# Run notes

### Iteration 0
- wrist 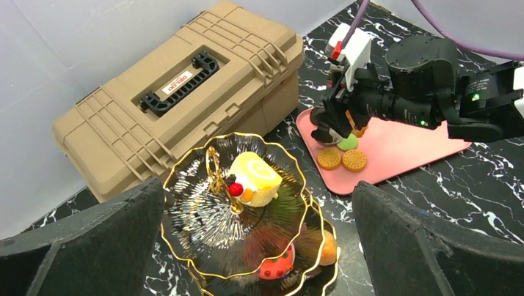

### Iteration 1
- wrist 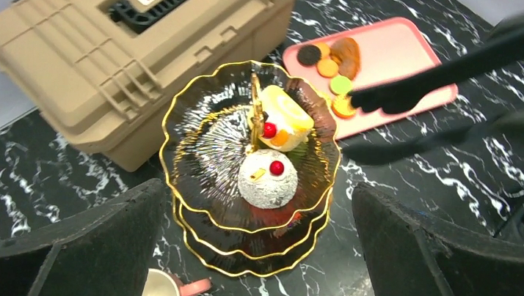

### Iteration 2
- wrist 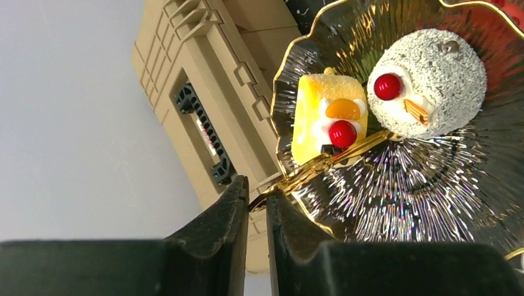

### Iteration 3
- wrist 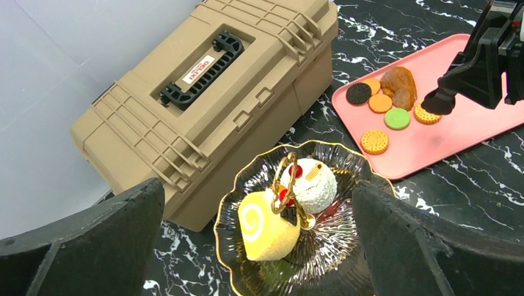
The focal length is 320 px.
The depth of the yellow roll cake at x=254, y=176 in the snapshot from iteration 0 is 34.0 cm.
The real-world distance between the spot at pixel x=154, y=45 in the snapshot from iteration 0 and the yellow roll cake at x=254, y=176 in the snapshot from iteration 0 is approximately 46.3 cm.
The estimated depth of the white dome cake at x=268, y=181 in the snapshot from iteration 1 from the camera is 27.8 cm.
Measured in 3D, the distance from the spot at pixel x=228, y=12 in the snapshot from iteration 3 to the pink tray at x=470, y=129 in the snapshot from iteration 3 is 45.7 cm.
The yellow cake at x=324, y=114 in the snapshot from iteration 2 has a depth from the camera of 17.5 cm.
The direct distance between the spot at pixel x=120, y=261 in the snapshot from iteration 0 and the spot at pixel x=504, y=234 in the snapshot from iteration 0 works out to 62.2 cm.
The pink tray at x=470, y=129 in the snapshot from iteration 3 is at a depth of 53.8 cm.
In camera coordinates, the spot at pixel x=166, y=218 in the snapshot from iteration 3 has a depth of 44.2 cm.
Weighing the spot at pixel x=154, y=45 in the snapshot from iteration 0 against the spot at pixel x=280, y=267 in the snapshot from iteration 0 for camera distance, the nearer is the spot at pixel x=280, y=267 in the snapshot from iteration 0.
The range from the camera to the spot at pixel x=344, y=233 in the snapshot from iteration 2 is 20.2 cm.
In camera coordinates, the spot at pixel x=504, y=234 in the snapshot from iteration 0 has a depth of 52.1 cm.
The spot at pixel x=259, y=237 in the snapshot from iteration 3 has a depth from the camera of 27.1 cm.
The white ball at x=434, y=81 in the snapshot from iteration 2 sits 15.2 cm from the camera.
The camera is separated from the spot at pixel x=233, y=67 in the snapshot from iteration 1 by 32.7 cm.
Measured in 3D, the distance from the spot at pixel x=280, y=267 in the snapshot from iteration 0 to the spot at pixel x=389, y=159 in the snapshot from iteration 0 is 34.3 cm.
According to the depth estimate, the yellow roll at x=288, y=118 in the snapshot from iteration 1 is 27.9 cm from the camera.
